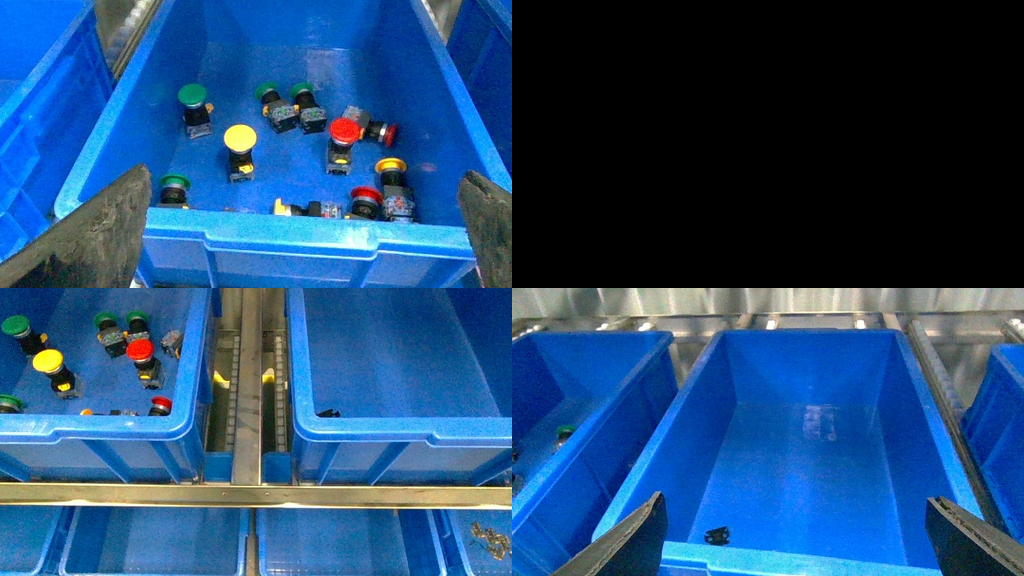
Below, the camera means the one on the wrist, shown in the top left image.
A grasp on the red button at 343,132 requires a jaw opening of about 40 millimeters.
